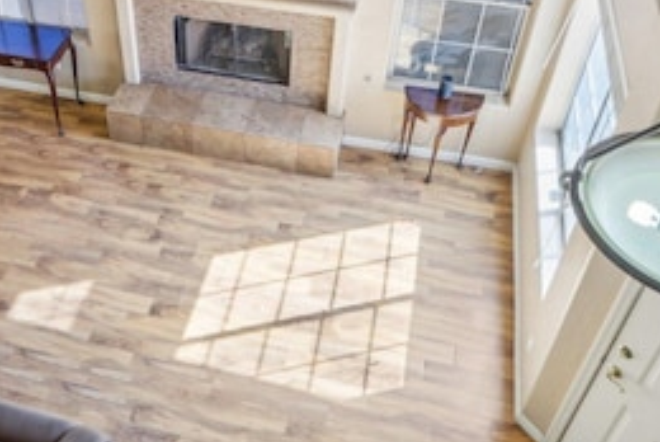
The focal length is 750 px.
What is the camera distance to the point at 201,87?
6.01m

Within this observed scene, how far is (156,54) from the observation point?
230 inches

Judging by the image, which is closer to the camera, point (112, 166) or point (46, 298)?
point (46, 298)

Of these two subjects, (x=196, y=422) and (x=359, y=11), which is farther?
(x=359, y=11)

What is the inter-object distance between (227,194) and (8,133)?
196cm

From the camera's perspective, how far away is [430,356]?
16.4 feet

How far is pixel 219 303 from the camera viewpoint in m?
5.06

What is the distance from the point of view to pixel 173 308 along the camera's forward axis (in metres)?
4.98

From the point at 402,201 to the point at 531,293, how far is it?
122cm

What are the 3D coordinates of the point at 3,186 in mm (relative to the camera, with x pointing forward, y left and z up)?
(5530, 2517, 256)

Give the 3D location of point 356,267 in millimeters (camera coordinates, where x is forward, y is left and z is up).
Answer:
(5399, -151, -299)

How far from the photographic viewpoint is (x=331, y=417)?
4.63m

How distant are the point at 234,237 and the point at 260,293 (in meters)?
0.51

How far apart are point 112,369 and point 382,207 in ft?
7.53

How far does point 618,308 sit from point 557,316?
539 mm

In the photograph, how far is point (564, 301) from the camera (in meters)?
4.22

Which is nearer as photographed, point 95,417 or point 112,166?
point 95,417

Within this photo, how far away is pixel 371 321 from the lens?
16.8 feet

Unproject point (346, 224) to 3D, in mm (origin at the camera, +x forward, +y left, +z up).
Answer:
(5641, -90, -5)

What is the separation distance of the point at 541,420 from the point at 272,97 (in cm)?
296

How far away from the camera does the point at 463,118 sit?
5.58 meters
